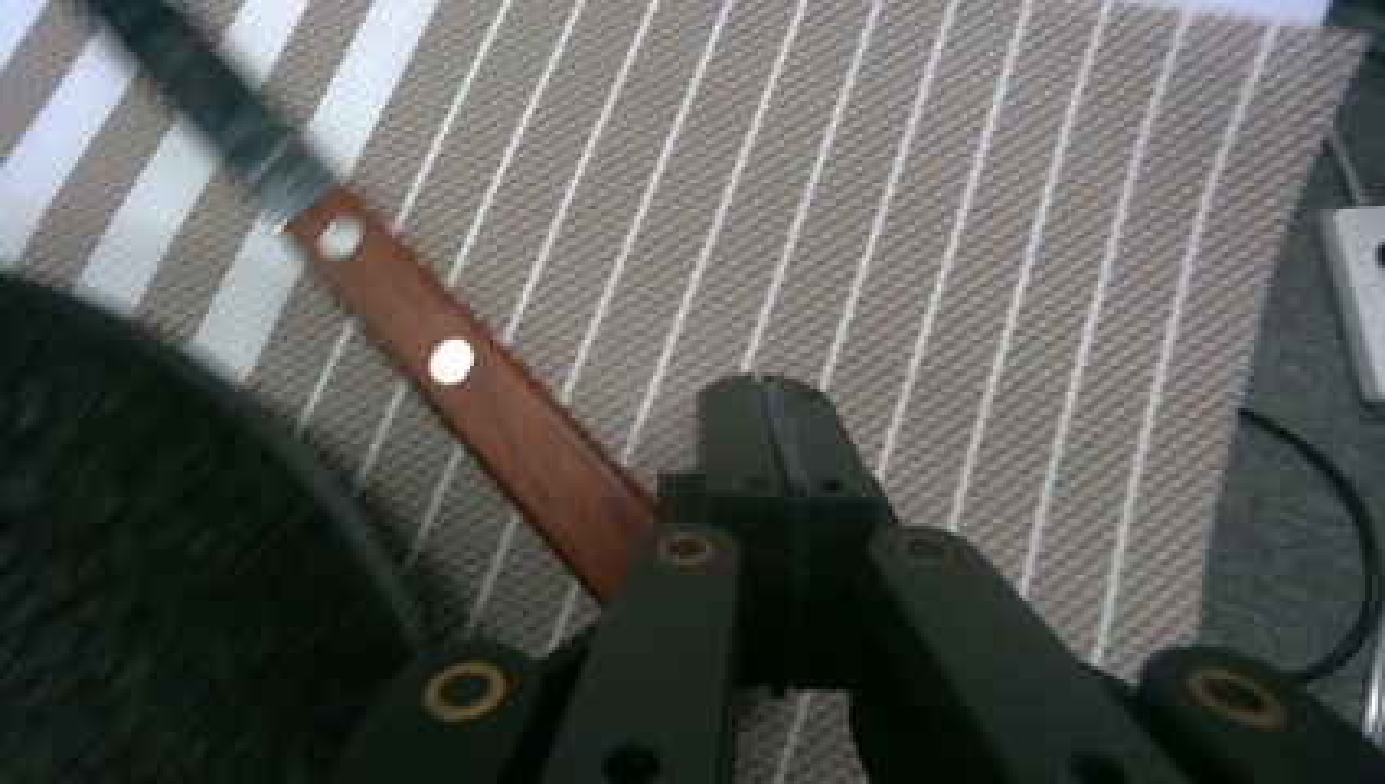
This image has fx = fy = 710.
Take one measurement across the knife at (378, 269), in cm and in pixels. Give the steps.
Actual size: about 1.3 cm
Endpoints: (342, 302), (405, 246)
Apparent size = sqrt((405 - 342)^2 + (302 - 246)^2) = 84 px
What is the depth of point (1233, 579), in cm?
62.9
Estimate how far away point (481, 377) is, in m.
0.096
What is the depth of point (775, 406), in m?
0.089
